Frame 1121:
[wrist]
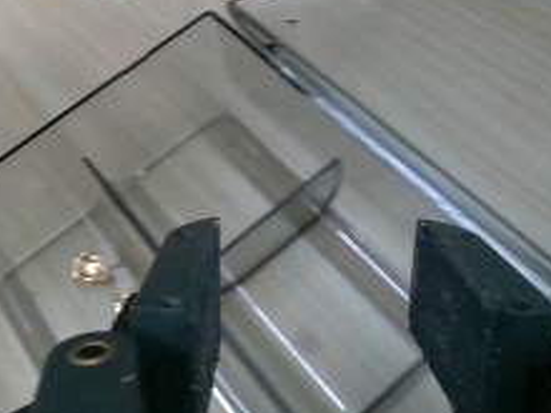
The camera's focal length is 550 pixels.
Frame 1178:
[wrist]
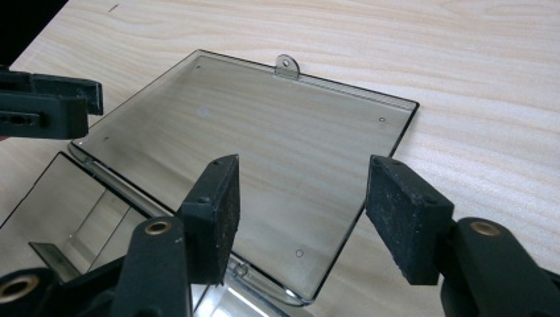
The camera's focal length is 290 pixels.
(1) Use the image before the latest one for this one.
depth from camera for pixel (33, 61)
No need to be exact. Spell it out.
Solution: Two hundred forty-three millimetres.
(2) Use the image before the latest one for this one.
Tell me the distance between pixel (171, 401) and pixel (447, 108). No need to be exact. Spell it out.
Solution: One hundred sixty millimetres.
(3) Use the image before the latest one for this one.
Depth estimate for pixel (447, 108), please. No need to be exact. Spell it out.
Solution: One hundred ninety-nine millimetres.
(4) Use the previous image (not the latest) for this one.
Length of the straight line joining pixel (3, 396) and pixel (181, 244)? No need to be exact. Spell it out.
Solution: One hundred twenty-two millimetres.
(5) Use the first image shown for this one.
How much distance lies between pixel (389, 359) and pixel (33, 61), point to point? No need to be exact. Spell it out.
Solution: One hundred ninety-seven millimetres.
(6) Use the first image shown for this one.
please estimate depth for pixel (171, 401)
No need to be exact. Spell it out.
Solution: Seventy-two millimetres.
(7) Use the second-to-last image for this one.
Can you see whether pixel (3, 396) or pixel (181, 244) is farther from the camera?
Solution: Pixel (3, 396).
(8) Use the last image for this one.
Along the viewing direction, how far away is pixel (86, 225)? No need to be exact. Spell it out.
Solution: Two hundred eight millimetres.
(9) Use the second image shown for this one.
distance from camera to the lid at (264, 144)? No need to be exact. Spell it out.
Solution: One hundred eighty-eight millimetres.
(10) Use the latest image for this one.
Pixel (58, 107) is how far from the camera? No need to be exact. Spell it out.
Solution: One hundred forty-six millimetres.
